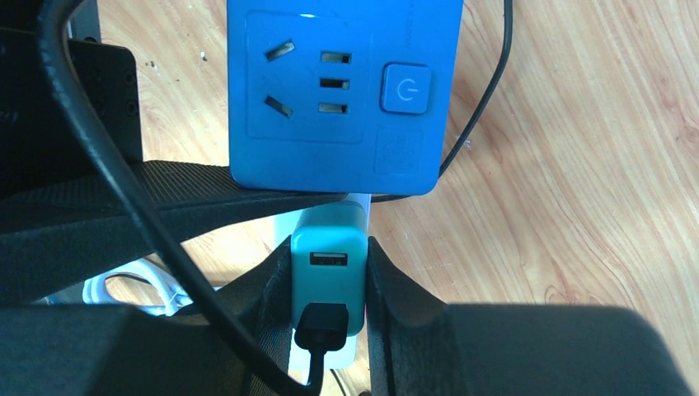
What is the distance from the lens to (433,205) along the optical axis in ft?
0.692

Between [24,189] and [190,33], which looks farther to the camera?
[190,33]

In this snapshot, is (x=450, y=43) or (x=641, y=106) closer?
(x=450, y=43)

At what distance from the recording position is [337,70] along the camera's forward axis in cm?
9.1

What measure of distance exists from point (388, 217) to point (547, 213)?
0.089 m

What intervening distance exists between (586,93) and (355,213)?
13.4 cm

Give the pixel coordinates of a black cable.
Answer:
(326, 330)

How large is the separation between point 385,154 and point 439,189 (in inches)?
4.65

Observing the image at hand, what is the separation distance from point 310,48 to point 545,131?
144 mm

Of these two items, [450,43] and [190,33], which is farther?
[190,33]

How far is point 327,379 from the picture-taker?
11.09 inches

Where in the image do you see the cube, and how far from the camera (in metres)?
[342,91], 0.092 metres

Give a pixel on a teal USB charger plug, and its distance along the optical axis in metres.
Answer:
(328,268), 0.117 metres

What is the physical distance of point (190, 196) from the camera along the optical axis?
0.095 meters

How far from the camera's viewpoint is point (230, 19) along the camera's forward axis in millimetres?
87

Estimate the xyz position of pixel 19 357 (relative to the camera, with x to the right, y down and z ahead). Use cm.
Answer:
(-2.9, 1.4, 3.1)

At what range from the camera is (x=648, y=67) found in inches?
6.30

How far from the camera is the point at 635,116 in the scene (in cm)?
16.7

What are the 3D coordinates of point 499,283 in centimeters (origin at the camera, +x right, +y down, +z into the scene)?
(9.3, 5.3, 21.4)

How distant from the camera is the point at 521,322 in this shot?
0.108ft
